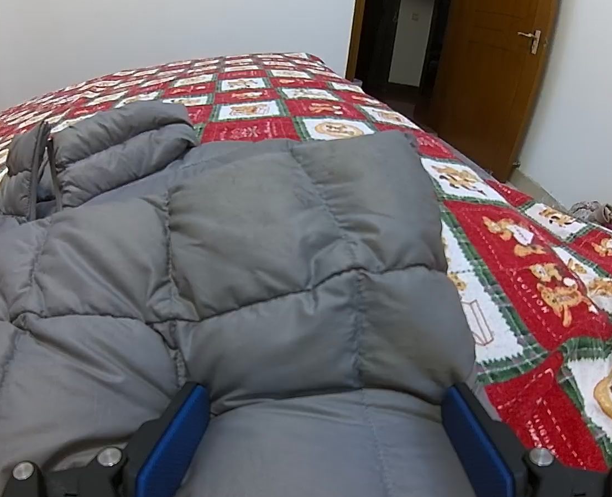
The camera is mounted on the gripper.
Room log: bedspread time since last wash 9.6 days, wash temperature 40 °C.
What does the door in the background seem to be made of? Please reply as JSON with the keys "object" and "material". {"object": "door", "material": "wood"}
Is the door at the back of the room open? Yes, it's open.
How much is the distance from the spot at pixel 445,173 to the grey puffer jacket at 244,274 in inches? Use a full sentence. The spot at pixel 445,173 and the grey puffer jacket at 244,274 sit about 9.8 inches from each other.
What margin of depth does the bed at 609,307 have over the grey puffer jacket at 244,274 in inches? Use a full sentence. The distance from the camera to the bed at 609,307 exceeds that to the grey puffer jacket at 244,274 by 2.0 inches.
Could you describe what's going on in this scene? A grey quilted garment with a hood is spread out on a surface covered by a red, white and green patterned cloth with cartoon animals. Two blue-padded gripper fingers reach in from the bottom edge. Behind, there are pale walls and an open brown door.
Camera-to-spot at pixel 445,173 range in inches? Use a full sentence. Along the camera's viewing axis, the spot at pixel 445,173 is 11.8 inches out.
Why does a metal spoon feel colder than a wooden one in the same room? Metal conducts heat away from your hand faster than wood does, so it feels colder even at the same temperature.
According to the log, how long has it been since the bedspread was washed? The log says it was last washed 9.6 days ago.
